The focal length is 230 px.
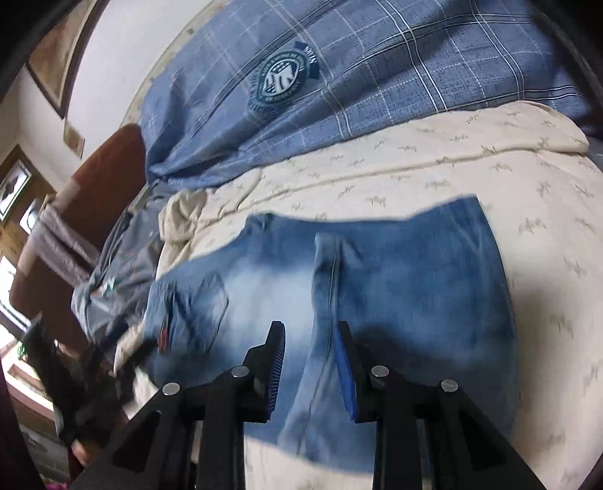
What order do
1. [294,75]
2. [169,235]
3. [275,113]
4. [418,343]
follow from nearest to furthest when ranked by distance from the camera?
[418,343] → [294,75] → [275,113] → [169,235]

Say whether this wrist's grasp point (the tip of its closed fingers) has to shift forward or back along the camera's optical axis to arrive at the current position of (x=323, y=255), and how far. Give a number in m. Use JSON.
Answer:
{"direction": "forward", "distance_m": 0.042}

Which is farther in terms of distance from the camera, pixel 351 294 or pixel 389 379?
pixel 351 294

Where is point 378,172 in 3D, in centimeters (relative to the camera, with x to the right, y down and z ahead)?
(8.8, -11.3, 25.4)

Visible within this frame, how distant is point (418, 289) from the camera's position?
14.0 centimetres

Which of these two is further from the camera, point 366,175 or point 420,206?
point 366,175

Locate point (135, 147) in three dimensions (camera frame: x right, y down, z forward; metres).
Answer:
(-0.810, -0.562, 0.764)

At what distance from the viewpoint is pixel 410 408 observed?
0.190 feet

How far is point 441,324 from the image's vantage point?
0.12 meters

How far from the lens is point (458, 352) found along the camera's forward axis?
0.334 ft

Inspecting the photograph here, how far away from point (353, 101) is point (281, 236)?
25.3cm

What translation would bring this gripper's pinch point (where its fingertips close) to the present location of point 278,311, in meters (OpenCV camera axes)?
(-0.026, 0.005, 0.080)

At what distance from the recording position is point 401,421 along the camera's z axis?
0.175ft

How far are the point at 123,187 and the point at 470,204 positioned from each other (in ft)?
3.75

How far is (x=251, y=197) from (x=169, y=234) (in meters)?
0.21

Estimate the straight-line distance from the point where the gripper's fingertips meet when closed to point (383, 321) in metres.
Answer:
0.05

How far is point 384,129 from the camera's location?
290mm

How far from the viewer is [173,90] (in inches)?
14.92

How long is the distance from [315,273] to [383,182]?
0.487 feet

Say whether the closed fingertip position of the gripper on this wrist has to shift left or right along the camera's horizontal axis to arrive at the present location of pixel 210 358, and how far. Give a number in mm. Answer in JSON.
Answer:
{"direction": "left", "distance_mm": 101}

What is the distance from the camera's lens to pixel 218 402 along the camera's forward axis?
6.1 centimetres

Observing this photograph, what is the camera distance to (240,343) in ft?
0.69

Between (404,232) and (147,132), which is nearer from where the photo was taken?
(404,232)

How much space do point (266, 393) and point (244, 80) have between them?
0.51 meters

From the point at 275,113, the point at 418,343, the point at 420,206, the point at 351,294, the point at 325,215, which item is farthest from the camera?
the point at 275,113

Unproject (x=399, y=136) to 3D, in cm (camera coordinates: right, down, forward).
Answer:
(12.8, -17.7, 26.2)

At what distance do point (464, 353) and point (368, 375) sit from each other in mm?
66
